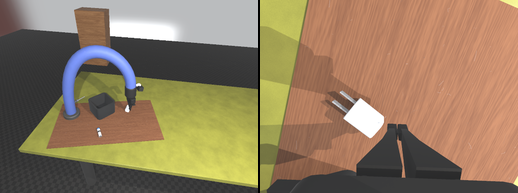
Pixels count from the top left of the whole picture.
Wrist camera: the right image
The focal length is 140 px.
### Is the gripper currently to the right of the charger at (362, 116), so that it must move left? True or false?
True

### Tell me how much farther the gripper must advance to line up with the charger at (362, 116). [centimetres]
Approx. 0.6 cm.

